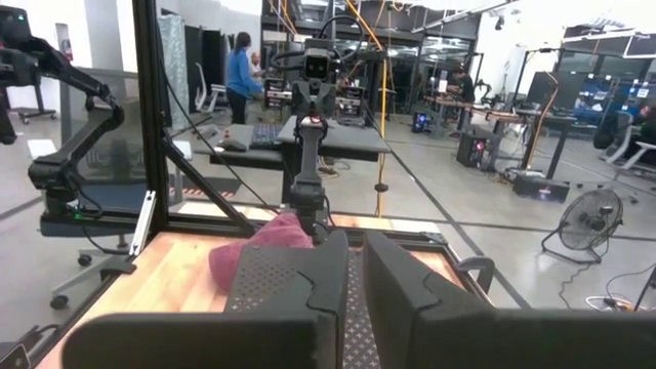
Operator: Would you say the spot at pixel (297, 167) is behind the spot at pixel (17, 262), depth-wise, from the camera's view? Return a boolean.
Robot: false
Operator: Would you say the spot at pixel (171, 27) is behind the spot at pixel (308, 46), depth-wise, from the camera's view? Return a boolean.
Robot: true
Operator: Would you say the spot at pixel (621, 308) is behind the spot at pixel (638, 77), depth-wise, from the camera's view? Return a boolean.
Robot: false
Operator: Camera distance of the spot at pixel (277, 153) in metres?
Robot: 1.38m
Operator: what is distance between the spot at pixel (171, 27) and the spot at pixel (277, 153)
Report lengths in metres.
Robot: 4.74m
